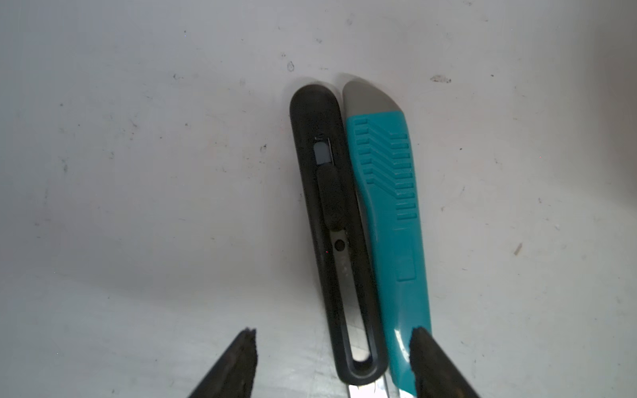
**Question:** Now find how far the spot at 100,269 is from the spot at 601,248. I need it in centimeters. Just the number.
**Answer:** 28.6

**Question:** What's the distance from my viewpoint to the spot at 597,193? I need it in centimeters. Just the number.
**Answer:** 16.1

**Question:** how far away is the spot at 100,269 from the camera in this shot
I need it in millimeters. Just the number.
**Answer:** 143

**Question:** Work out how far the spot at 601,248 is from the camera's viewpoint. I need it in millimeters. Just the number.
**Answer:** 159

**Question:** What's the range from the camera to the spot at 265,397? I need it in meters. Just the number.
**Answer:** 0.144

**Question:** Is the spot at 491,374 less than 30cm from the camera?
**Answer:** Yes

